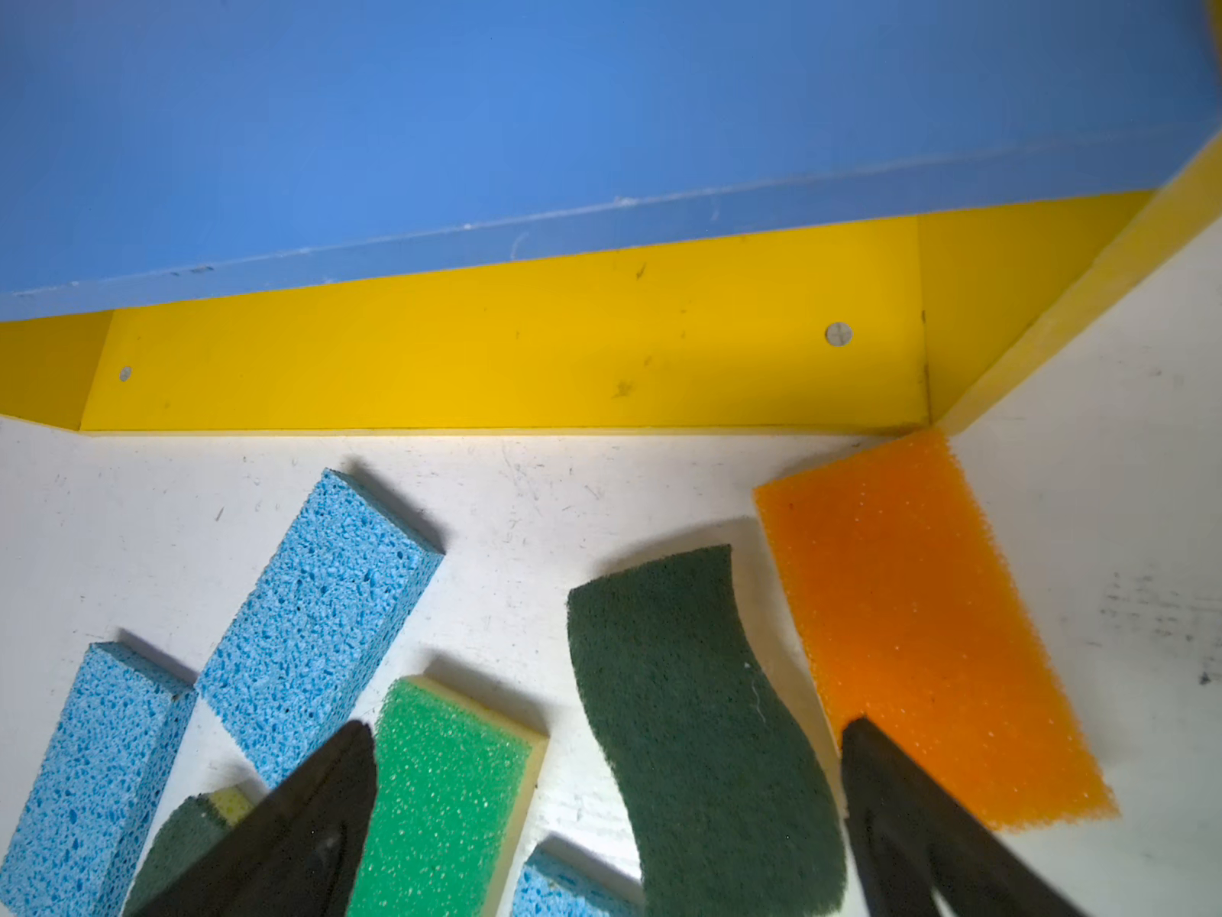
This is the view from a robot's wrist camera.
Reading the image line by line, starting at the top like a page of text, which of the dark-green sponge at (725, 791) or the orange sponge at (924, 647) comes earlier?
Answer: the orange sponge
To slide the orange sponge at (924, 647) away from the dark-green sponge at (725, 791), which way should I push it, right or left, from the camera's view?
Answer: right
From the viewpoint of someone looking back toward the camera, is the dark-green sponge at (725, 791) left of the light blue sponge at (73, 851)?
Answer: yes
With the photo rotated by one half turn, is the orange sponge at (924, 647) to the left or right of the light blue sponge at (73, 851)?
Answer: left
